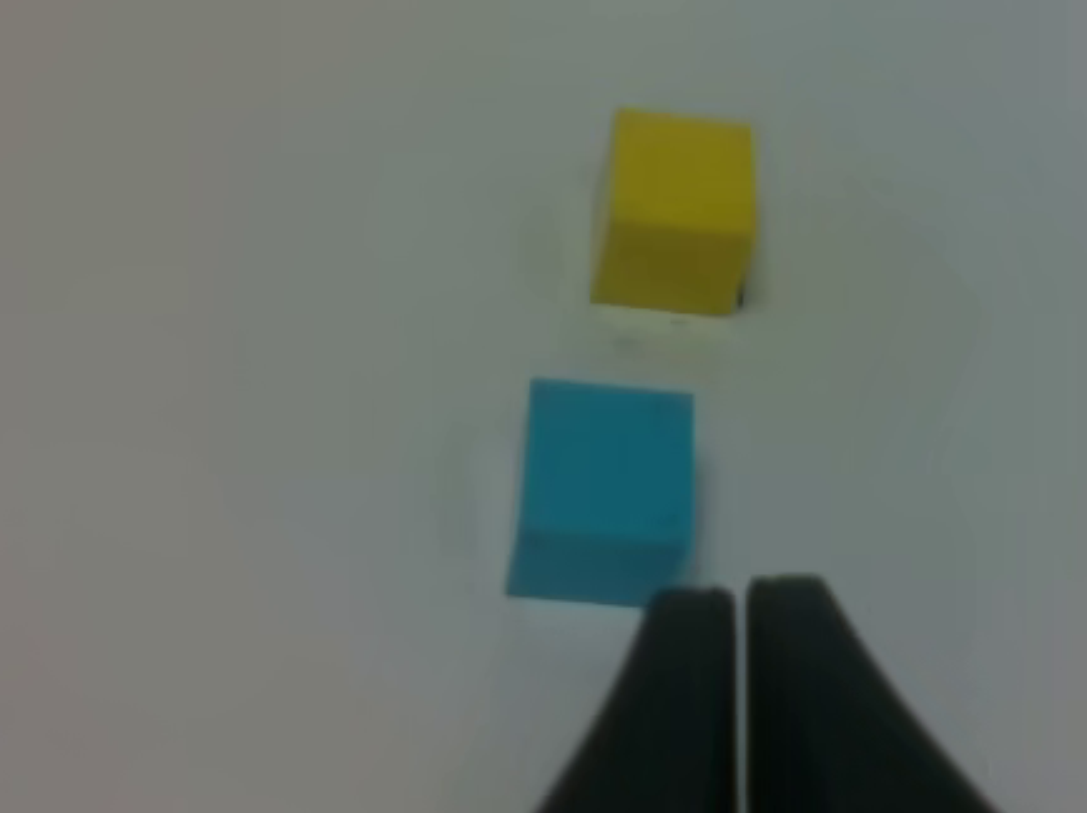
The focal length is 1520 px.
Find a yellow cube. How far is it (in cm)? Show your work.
Location: (676, 209)
Edges: (667, 313), (693, 116)
Span in the image = sqrt((693 - 667)**2 + (313 - 116)**2) = 199 px
Real span ~ 5.6 cm
Depth = focal length * real span / span in the image = 1520 * 5.6 / 199 = 42.8 cm
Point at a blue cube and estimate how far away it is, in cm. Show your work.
Location: (608, 485)
Edges: (595, 602), (619, 388)
Span in the image = sqrt((619 - 595)**2 + (602 - 388)**2) = 215 px
Real span ~ 5.3 cm
Depth = focal length * real span / span in the image = 1520 * 5.3 / 215 = 37.5 cm
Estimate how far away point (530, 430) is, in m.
0.361
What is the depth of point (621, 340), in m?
0.429
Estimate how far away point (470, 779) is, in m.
0.348
